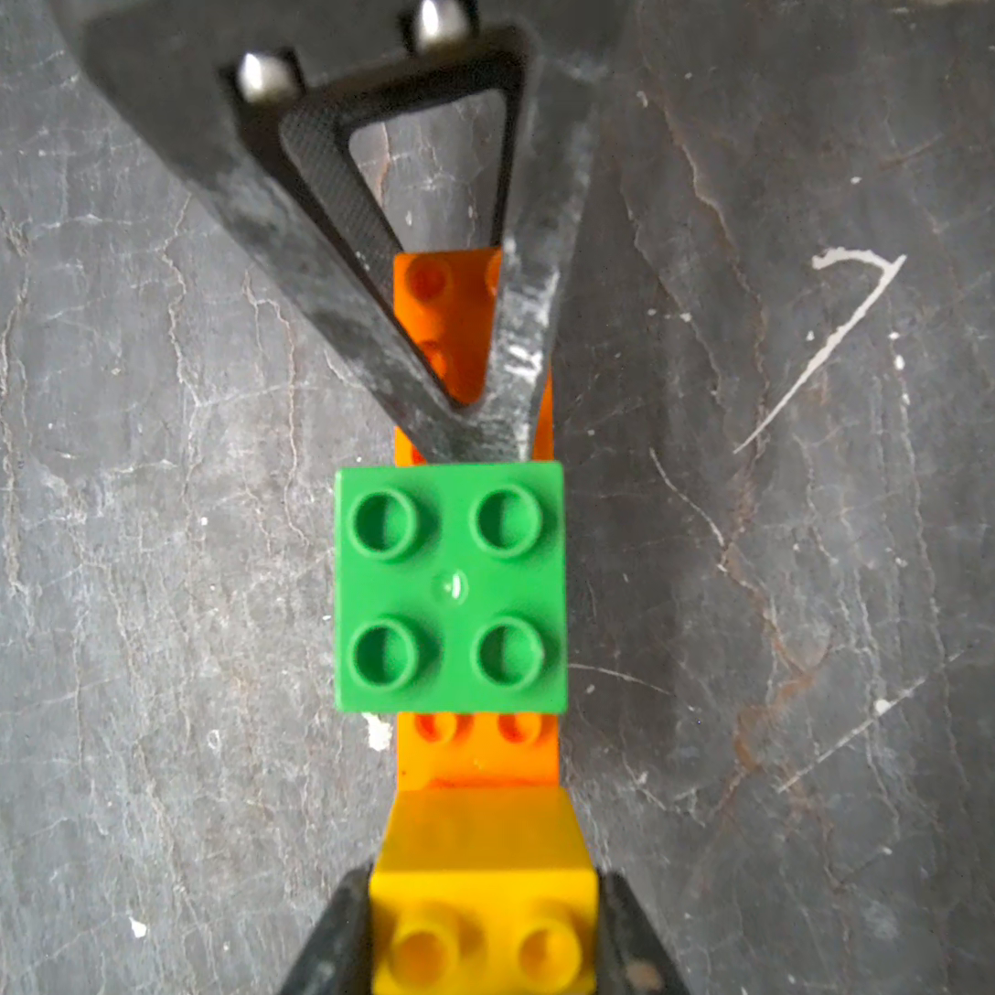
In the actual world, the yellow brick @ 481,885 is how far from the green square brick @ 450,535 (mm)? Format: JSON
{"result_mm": 43}

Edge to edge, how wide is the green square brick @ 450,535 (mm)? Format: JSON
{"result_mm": 31}

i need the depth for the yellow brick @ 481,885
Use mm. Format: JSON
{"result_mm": 81}

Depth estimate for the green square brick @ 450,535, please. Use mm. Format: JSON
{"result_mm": 84}

